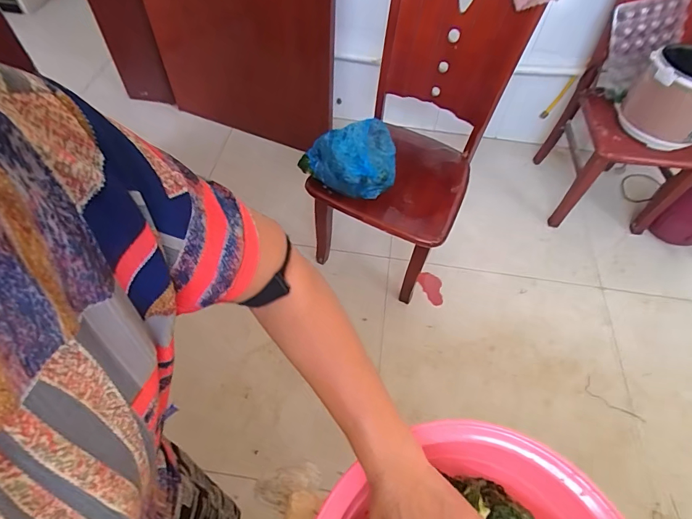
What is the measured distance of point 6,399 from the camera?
169 mm

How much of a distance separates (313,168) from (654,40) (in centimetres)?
132.7

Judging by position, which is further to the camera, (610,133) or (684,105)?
(610,133)

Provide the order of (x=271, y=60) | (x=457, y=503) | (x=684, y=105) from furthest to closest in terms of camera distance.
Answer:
1. (x=271, y=60)
2. (x=684, y=105)
3. (x=457, y=503)

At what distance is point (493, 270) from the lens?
165.1 cm

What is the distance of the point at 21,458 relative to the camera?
0.179 meters

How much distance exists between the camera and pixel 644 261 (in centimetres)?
171.2

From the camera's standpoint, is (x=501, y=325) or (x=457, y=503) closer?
(x=457, y=503)

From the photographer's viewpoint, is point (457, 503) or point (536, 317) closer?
point (457, 503)

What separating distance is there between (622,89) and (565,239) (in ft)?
1.960

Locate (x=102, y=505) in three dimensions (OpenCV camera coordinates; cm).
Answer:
(-13.3, 13.4, 22.5)

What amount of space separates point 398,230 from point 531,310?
2.393ft

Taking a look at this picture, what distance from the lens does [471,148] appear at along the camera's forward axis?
52.47 inches

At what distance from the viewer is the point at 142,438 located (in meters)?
0.263

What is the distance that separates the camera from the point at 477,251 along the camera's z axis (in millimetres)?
1686

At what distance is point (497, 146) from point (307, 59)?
1.132 metres

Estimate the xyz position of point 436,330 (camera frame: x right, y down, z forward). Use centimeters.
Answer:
(32.8, 25.4, 148.1)

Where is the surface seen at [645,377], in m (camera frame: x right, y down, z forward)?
(1.084, 0.428, 1.488)

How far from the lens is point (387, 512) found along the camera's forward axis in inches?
13.18

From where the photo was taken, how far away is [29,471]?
18.4 centimetres

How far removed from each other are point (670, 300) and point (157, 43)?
7.971ft

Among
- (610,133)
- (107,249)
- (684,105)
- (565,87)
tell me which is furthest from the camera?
(565,87)

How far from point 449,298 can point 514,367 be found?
0.329m
